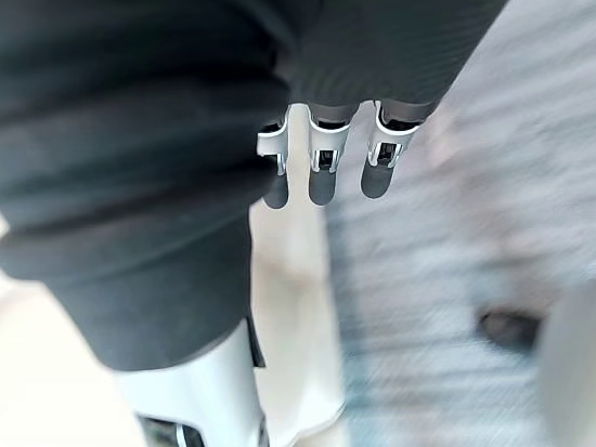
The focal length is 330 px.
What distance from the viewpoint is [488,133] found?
0.56m

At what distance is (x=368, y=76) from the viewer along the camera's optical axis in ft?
0.26

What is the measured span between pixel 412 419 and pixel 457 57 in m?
0.60

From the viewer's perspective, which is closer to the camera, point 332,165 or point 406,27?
point 406,27

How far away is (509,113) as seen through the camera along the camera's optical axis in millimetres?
548

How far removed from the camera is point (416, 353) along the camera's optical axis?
54.6cm

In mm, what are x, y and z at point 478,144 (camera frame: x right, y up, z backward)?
(308, 135, -561)

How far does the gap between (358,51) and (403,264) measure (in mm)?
545

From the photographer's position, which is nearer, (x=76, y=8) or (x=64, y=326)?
(x=76, y=8)

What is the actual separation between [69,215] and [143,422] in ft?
0.16

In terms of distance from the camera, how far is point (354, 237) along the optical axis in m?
0.62

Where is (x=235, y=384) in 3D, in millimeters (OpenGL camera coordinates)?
(-15, -38, -77)

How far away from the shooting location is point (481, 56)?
1.916ft

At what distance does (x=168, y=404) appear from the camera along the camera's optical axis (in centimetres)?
7.0

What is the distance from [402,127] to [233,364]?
10.8cm

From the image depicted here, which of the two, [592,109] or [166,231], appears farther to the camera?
[592,109]

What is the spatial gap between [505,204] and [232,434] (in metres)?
0.58

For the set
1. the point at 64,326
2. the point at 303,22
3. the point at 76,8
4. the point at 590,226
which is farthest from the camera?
the point at 590,226

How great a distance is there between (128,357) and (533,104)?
66.8 cm

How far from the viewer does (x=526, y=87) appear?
54.5cm

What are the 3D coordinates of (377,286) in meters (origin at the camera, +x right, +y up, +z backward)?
(0.143, -0.113, -0.587)

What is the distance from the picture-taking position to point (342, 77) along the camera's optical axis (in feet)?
0.26

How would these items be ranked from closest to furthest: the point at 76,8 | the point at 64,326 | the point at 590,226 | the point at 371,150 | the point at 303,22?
the point at 76,8
the point at 303,22
the point at 371,150
the point at 64,326
the point at 590,226
